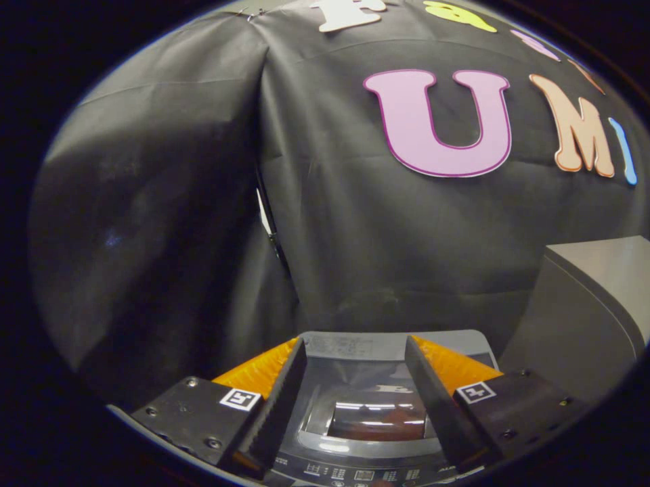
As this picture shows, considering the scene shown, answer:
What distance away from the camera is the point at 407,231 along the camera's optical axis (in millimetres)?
277

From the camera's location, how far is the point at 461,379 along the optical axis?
0.070m

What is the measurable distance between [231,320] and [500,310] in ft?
1.500

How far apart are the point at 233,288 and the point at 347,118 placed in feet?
1.115

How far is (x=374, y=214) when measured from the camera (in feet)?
0.927

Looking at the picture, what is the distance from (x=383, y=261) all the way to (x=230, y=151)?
299 millimetres

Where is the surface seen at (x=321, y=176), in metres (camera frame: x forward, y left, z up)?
(0.285, 0.006, 0.102)

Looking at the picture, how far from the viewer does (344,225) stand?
301 mm

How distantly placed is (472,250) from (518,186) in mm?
127

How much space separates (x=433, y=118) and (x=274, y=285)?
371 millimetres

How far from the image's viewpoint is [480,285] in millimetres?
266

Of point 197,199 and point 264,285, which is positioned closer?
point 197,199

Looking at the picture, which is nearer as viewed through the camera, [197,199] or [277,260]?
[197,199]

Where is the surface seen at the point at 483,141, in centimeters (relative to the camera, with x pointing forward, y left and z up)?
(19.7, -19.0, 15.3)

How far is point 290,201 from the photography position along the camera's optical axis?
1.010 ft

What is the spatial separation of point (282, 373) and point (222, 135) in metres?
0.341

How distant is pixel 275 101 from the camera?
0.842 ft

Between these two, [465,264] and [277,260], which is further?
[277,260]

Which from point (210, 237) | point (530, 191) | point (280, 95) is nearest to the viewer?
point (530, 191)

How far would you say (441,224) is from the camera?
0.259 metres

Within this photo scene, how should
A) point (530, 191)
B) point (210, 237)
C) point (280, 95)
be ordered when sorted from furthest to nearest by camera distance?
point (210, 237) → point (280, 95) → point (530, 191)

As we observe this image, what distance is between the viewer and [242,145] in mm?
303

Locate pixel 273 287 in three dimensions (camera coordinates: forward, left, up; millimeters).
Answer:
(359, 87, -82)
